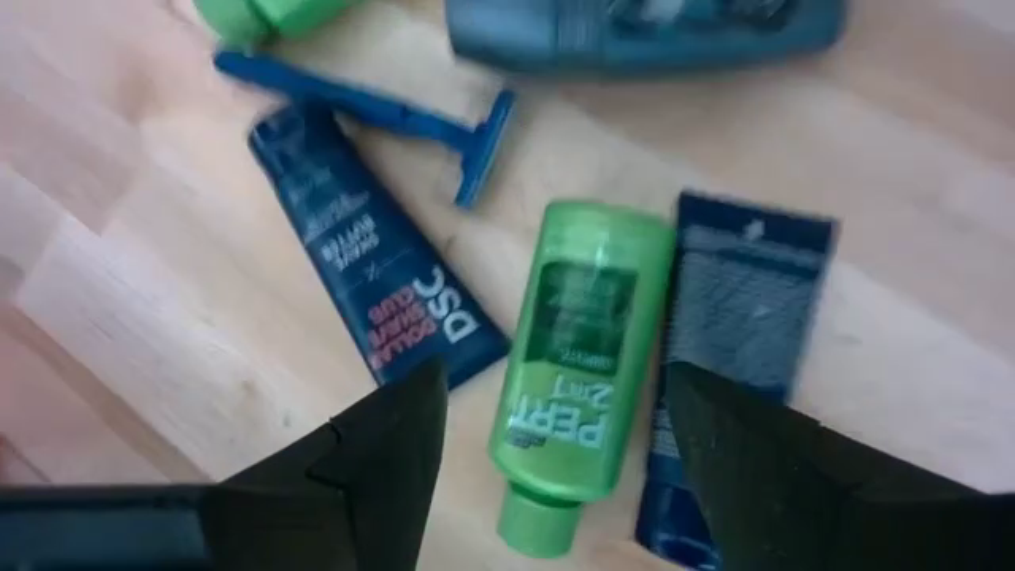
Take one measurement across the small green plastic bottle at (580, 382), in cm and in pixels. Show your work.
Actual size ≈ 3.7 cm
Edges: (508, 365), (639, 396)
Size in the image = sqrt((639 - 508)^2 + (396 - 365)^2) = 135 px
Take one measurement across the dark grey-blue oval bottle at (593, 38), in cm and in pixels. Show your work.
Actual size ≈ 10.5 cm
Edges: (451, 38), (836, 38)
Size in the image = 836 - 451 = 385 px
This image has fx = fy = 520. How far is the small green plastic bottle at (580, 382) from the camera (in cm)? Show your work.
Depth = focal length * actual size / size in the image = 520 * 3.7 / 135 = 14.3 cm
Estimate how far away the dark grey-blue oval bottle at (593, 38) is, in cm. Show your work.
Depth = focal length * actual size / size in the image = 520 * 10.5 / 385 = 14.2 cm
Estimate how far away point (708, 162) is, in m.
0.161
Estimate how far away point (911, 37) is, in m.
0.154
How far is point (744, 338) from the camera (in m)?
0.140
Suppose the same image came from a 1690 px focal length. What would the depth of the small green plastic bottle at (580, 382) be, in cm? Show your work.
Depth = focal length * actual size / size in the image = 1690 * 3.7 / 135 = 46.3 cm
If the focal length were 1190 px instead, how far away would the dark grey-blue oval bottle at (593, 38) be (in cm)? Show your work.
Depth = focal length * actual size / size in the image = 1190 * 10.5 / 385 = 32.5 cm
